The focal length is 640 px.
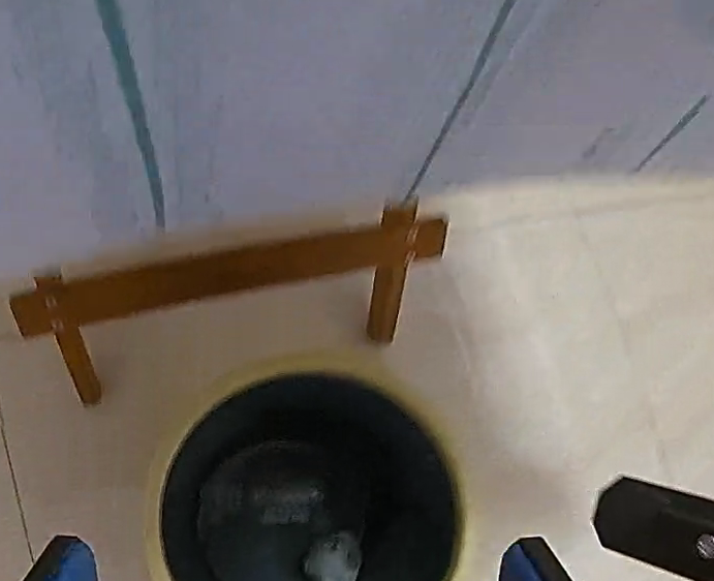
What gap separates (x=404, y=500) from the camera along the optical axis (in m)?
0.55

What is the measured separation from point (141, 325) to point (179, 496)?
10.73 inches

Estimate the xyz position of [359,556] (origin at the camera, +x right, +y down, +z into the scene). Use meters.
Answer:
(0.006, 0.274, 0.619)

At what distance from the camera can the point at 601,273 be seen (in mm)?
856

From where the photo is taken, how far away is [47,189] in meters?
0.15

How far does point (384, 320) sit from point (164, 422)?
10.58 inches

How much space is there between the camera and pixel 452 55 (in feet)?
0.51

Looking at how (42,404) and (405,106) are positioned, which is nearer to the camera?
(405,106)

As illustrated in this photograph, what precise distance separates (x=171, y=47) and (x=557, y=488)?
725 mm

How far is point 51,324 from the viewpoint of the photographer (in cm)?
53.1

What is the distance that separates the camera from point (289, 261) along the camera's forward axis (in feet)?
1.93

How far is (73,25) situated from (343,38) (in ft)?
0.20

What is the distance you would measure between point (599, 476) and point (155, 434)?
1.786ft

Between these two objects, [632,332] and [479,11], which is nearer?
[479,11]

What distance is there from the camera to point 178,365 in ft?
2.25

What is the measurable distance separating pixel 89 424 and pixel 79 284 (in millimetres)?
196

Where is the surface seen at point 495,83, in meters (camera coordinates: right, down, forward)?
(0.040, -0.059, 0.171)

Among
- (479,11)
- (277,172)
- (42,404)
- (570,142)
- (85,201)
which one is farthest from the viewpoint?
(42,404)

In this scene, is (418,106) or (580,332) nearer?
(418,106)

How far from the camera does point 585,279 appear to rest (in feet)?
2.77

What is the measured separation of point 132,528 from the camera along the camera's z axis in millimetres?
608

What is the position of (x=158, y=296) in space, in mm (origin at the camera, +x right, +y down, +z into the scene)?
(-179, 3, 557)

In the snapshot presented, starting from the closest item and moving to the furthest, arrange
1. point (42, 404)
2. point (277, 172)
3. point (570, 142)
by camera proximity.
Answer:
point (277, 172), point (570, 142), point (42, 404)
